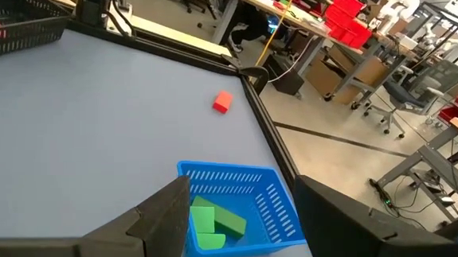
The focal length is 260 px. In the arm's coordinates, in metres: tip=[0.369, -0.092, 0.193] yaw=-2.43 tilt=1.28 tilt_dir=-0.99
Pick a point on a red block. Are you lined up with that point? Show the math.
Red block: pixel (224, 99)
Going straight down, the gripper lands: below the picture
Gap right in the picture ≈ 0.077 m
Gap up in the picture ≈ 0.393 m
Picture right, in the arm's axes = (cos(yaw), sin(yaw)) = (cos(-2.43), sin(-2.43)) = (-0.757, -0.653)
Picture up, in the arm's axes = (-sin(yaw), cos(yaw)) = (0.653, -0.757)
Move = gap right * picture right + gap up * picture up = 0.077 * (-0.757, -0.653) + 0.393 * (0.653, -0.757) = (0.198, -0.348) m
Goal = tip + move = (0.369, -0.092) + (0.198, -0.348) = (0.567, -0.440) m
Length of the move = sqrt(0.198^2 + (-0.348)^2) = 0.400 m
Lined up (within 0.02 m)? 0.400 >= 0.02, so no
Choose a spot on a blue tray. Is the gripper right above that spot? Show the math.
Blue tray: pixel (244, 188)
Going straight down, the gripper lands: below the picture
Gap right in the picture ≈ 0.108 m
Gap up in the picture ≈ 0.173 m
Picture right, in the arm's axes = (cos(yaw), sin(yaw)) = (cos(-2.43), sin(-2.43)) = (-0.757, -0.653)
Picture up, in the arm's axes = (-sin(yaw), cos(yaw)) = (0.653, -0.757)
Move = gap right * picture right + gap up * picture up = 0.108 * (-0.757, -0.653) + 0.173 * (0.653, -0.757) = (0.031, -0.201) m
Goal = tip + move = (0.369, -0.092) + (0.031, -0.201) = (0.400, -0.293) m
Length of the move = sqrt(0.031^2 + (-0.201)^2) = 0.203 m
Lined up (within 0.02 m)? 0.203 >= 0.02, so no
